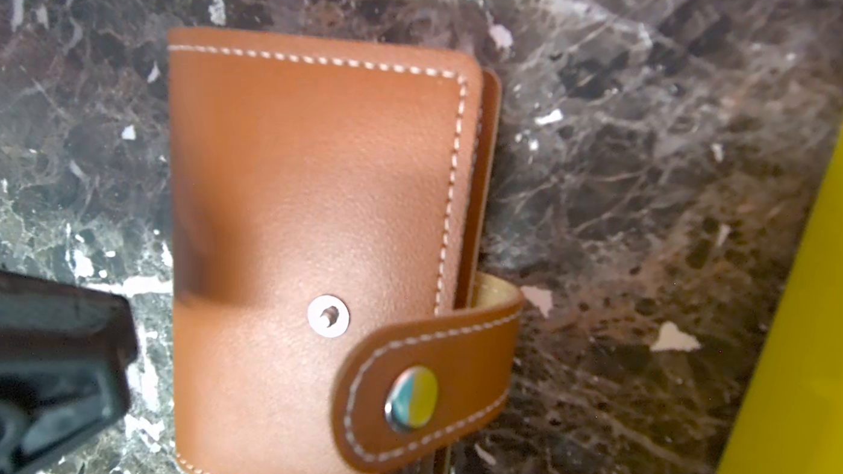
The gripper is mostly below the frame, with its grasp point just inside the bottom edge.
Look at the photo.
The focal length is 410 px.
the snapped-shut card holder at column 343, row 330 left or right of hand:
left
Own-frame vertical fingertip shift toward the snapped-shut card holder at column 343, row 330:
up
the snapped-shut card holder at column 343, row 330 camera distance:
86 millimetres
